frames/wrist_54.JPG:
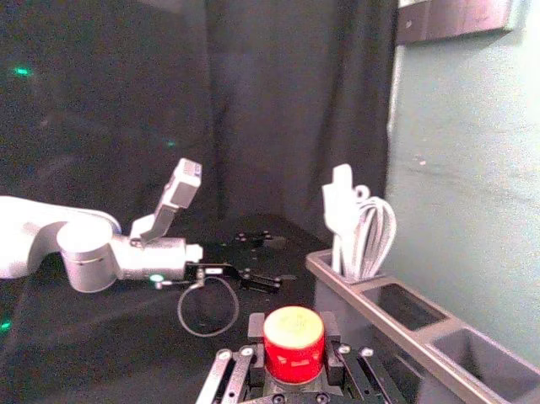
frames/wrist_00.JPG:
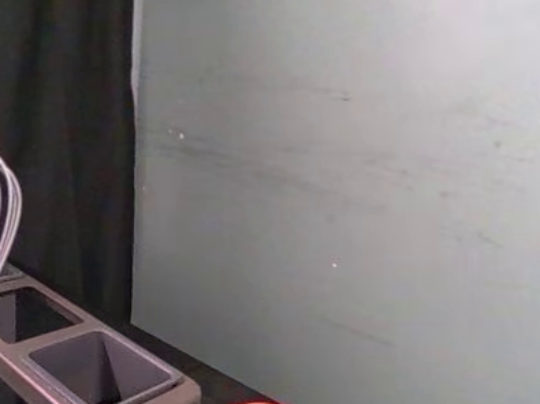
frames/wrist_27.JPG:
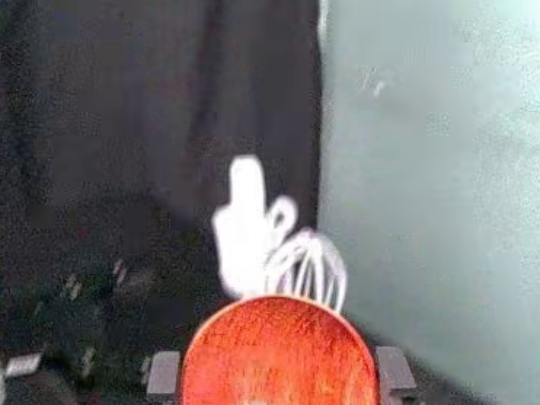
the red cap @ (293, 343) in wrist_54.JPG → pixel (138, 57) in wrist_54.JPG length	747 millimeters
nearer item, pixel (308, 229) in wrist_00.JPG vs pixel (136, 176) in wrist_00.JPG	pixel (308, 229) in wrist_00.JPG
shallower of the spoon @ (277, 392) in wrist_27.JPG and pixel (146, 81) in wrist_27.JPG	the spoon @ (277, 392) in wrist_27.JPG
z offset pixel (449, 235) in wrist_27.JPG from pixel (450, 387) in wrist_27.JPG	312 millimeters
